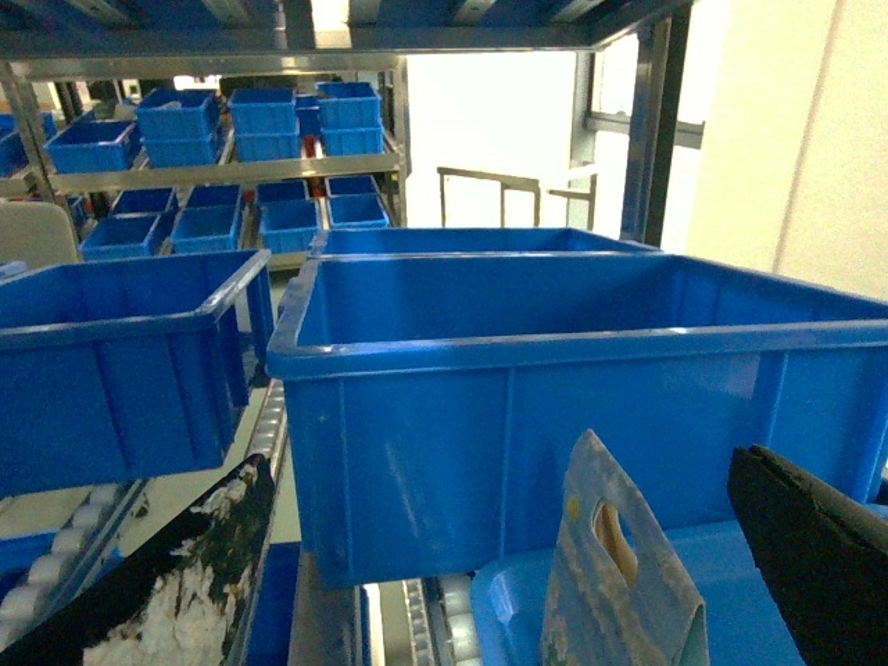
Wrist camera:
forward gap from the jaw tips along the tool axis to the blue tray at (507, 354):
20.1 centimetres
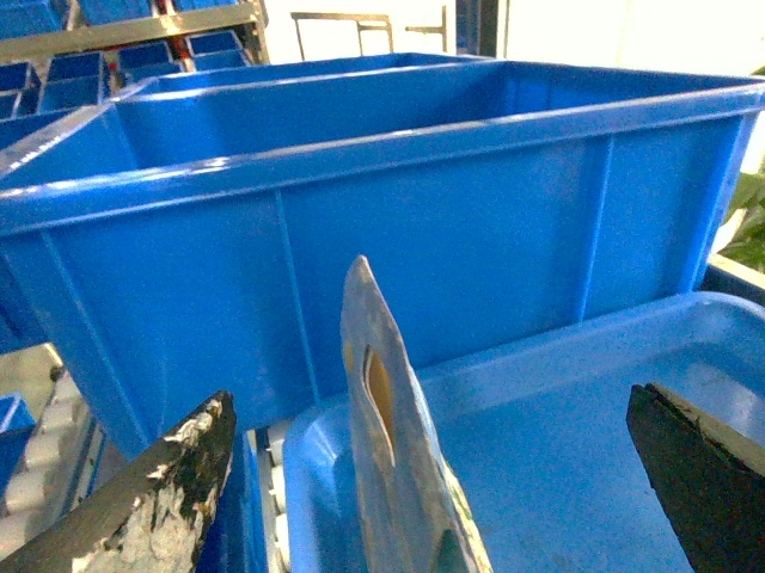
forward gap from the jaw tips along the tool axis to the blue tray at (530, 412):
15.5 centimetres
